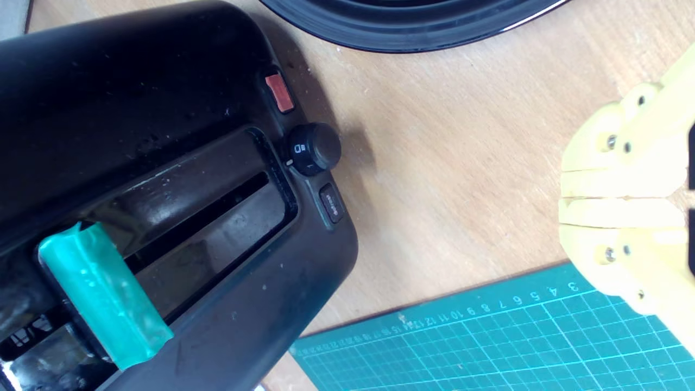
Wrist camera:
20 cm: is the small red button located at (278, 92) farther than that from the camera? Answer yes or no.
Yes.
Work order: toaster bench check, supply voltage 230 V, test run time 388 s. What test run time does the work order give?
388 s
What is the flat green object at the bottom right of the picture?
It is a cutting mat marked with a grid and numbers.
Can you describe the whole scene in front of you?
You are looking down at a light wooden surface with a black toaster on the left and part of a shiny black round dish at the top. A green gridded mat lies at the bottom right, and your pale yellow gripper reaches in from the right edge.
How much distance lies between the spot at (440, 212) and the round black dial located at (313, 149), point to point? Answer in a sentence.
The distance from the spot at (440, 212) to the round black dial located at (313, 149) is 11.7 cm.
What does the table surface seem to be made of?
Light-coloured wood
